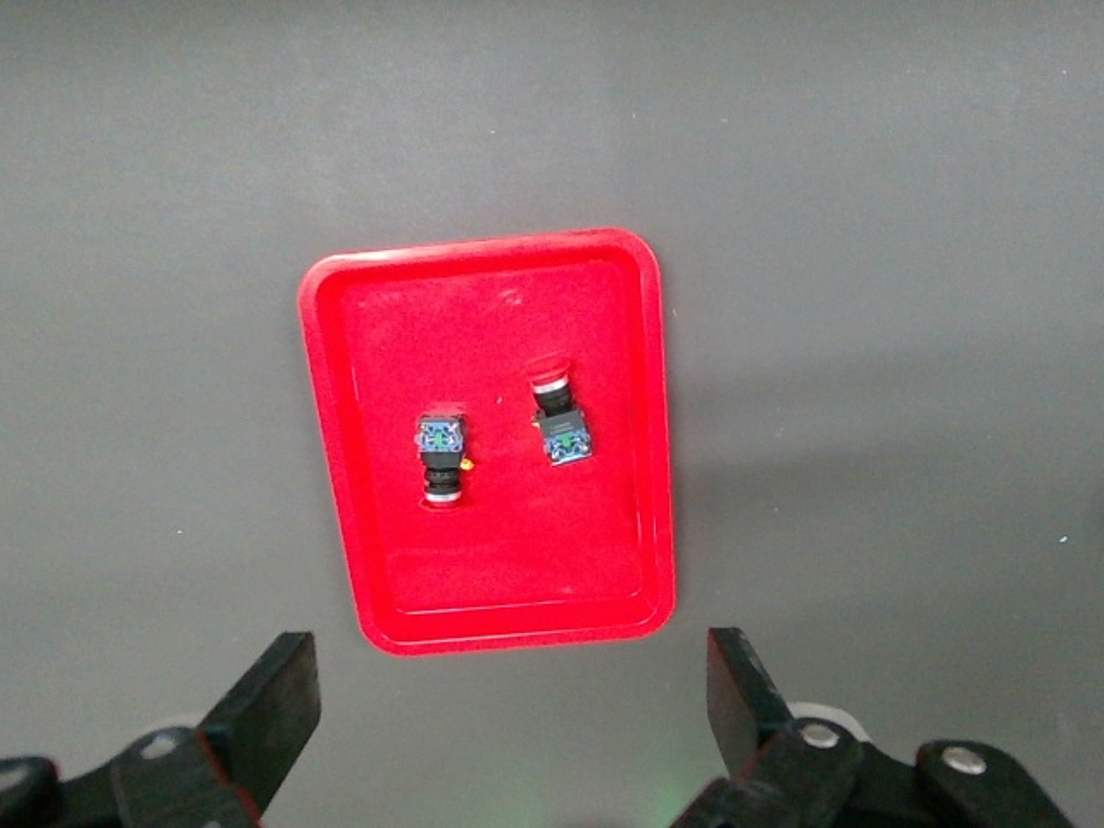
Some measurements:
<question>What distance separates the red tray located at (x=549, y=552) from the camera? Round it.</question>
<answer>57 cm or so.</answer>
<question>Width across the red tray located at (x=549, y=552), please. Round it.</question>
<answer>Around 27 cm, I'd say.</answer>
